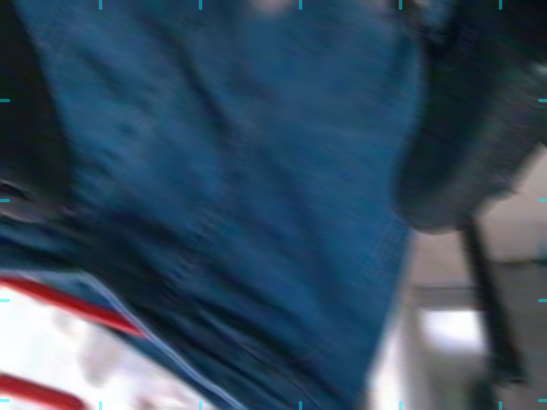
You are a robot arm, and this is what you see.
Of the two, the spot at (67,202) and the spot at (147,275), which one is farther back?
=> spot at (147,275)
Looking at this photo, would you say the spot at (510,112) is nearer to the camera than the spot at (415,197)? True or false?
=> true
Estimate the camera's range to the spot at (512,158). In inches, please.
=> 3
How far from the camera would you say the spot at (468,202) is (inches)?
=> 3
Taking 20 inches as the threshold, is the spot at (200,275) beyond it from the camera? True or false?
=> false
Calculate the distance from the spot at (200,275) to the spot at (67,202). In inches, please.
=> 6
